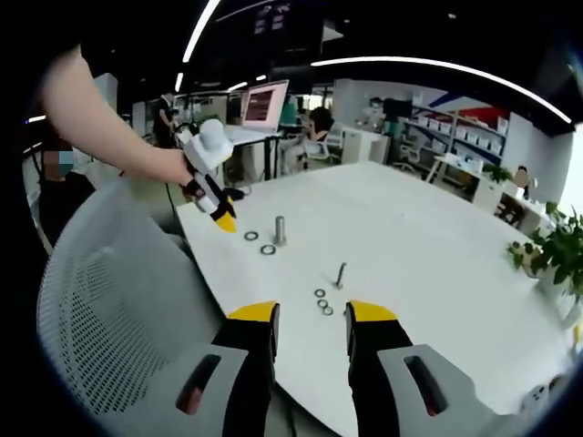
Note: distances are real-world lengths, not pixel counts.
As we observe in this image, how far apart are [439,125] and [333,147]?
2846 mm

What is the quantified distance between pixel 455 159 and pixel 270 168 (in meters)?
2.750

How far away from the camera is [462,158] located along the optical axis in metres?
3.219

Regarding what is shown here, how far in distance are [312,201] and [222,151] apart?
15.13 inches

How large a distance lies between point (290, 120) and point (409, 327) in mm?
2205

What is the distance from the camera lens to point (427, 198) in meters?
0.753

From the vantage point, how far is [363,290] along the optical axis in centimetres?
32.3

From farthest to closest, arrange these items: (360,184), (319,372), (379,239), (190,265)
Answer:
(360,184), (379,239), (190,265), (319,372)

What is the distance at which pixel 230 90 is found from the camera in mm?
4161

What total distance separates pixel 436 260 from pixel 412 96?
5.276m

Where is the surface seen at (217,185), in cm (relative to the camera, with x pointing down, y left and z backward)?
(-6.3, 16.9, -34.0)

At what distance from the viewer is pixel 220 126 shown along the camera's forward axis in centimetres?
25.6

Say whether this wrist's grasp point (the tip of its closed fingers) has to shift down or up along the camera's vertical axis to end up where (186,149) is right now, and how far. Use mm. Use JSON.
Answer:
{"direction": "up", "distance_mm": 162}

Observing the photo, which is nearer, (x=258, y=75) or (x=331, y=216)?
(x=331, y=216)

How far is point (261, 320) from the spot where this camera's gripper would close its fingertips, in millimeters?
54

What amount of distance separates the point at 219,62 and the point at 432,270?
537.3cm

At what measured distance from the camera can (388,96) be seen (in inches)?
162.39

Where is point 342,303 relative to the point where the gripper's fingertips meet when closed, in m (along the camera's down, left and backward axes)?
(0.090, -0.051, -0.171)

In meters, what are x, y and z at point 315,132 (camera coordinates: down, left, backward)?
(-1.084, -0.132, -2.282)

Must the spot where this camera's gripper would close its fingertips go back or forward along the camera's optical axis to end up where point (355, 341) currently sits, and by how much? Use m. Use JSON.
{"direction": "back", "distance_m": 0.055}

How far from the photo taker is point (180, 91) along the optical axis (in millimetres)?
3467

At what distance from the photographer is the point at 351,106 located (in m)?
4.867

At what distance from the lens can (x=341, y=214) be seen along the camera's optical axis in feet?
1.843

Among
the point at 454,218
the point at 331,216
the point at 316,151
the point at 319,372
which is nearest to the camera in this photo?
the point at 319,372

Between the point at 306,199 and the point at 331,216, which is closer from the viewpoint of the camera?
the point at 331,216

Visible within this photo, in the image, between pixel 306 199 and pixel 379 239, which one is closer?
pixel 379 239

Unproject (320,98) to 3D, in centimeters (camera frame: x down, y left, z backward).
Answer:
(-352.8, -44.2, -492.6)
